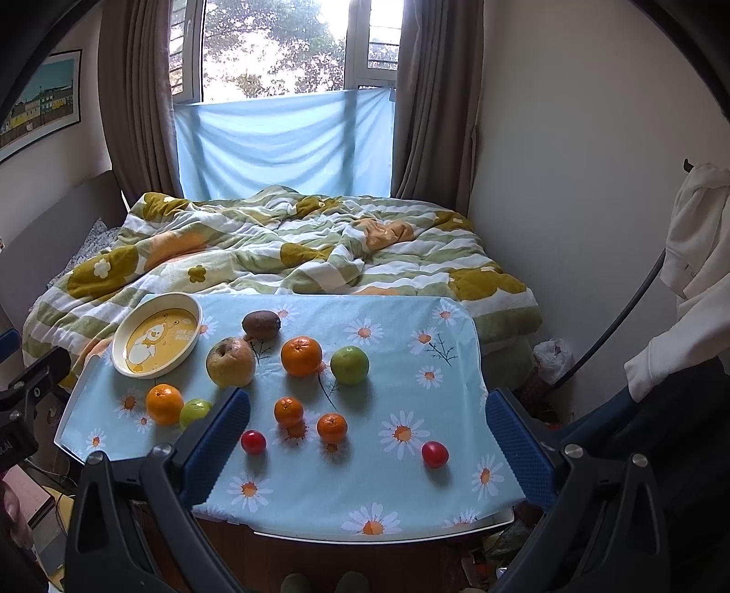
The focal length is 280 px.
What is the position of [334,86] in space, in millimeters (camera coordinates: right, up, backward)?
(-179, 1257, -1186)

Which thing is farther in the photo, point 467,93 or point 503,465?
point 467,93

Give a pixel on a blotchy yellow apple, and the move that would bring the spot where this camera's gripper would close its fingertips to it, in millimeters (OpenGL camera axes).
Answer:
[231,361], offset (-173, -28, -195)

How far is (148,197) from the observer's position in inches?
36.37

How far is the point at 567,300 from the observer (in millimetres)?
751

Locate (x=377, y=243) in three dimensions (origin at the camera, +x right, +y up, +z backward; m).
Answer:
(0.042, 0.248, -1.004)

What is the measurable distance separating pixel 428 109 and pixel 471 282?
1.020 m

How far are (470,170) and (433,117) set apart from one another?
0.354m

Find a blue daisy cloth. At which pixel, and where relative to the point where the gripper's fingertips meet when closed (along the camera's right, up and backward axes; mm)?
[411,392], offset (62, -77, -246)

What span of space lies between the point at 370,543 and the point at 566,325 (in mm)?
876

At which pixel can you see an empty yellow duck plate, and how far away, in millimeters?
(156, 334), 409 millimeters

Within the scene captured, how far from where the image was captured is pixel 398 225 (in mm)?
1072

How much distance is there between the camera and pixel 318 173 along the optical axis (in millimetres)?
1497

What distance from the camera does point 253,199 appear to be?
1.261 metres

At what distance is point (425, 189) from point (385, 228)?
1.985 feet

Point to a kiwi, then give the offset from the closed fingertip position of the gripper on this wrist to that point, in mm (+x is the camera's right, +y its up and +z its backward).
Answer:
(261, 324), offset (-164, 16, -287)

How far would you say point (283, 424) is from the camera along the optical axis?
1.033 ft

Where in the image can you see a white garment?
[698,256]

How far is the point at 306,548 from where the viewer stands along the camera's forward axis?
21.3 centimetres

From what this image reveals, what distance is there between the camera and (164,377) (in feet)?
1.167

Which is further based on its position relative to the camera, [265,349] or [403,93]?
[403,93]

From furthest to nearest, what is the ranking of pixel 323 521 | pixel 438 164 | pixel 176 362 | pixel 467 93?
pixel 438 164 → pixel 467 93 → pixel 176 362 → pixel 323 521
